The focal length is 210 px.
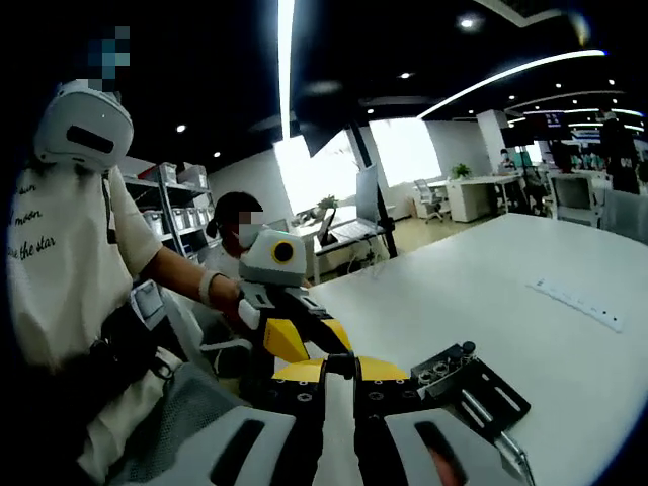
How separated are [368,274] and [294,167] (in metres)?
3.898

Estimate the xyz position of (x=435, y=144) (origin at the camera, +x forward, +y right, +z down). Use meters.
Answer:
(4.336, 2.505, -2.779)

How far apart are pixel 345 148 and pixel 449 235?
263.7 cm

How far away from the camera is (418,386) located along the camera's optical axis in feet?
0.712

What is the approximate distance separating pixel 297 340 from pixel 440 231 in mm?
3636

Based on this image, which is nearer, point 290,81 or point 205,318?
point 205,318

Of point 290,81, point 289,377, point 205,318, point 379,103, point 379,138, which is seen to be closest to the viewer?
point 289,377

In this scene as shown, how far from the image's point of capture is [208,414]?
19.2cm

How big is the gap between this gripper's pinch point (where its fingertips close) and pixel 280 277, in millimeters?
145

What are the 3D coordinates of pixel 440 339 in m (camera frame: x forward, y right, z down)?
(0.326, 0.188, 0.146)

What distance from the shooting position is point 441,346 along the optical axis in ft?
1.018

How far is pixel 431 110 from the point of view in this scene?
3930 millimetres

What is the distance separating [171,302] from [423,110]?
584.8 cm

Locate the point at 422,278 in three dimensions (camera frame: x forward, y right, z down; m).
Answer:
(0.560, 0.246, 0.061)

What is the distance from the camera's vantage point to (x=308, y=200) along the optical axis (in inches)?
163.56

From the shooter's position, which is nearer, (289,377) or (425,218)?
(289,377)

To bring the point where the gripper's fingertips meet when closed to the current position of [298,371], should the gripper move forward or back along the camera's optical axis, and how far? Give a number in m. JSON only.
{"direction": "back", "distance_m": 0.038}

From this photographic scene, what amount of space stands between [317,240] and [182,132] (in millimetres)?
3310

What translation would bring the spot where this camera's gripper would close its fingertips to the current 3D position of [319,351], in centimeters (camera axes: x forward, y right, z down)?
(27.4, -3.3, 12.7)

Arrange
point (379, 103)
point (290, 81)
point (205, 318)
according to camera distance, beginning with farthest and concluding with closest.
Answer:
point (379, 103) → point (290, 81) → point (205, 318)

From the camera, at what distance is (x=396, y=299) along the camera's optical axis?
504 millimetres

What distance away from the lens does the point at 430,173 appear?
4504mm

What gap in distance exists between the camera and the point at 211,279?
0.294 meters

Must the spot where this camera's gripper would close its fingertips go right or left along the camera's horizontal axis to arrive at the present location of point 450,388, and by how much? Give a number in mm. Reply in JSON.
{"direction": "right", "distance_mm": 134}

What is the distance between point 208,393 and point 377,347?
0.295 meters

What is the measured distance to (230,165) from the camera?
3.877 m

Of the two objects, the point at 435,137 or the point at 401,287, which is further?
the point at 435,137
